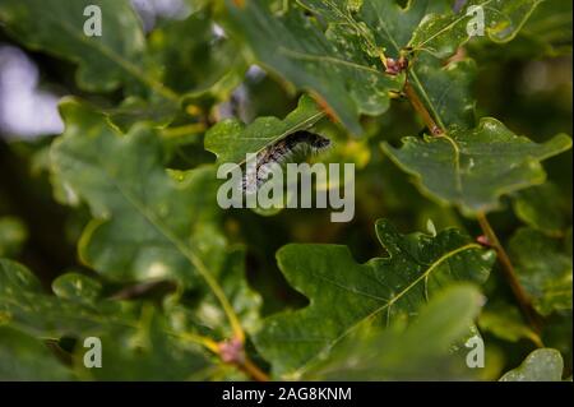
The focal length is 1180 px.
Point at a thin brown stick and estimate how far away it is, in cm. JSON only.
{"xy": [510, 274], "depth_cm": 39.7}
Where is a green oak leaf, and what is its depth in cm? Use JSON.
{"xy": [361, 290], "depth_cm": 34.4}
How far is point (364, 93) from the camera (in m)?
0.330
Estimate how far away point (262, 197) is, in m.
0.375
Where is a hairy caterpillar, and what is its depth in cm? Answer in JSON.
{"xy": [282, 156], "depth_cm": 37.8}
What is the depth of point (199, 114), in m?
0.426
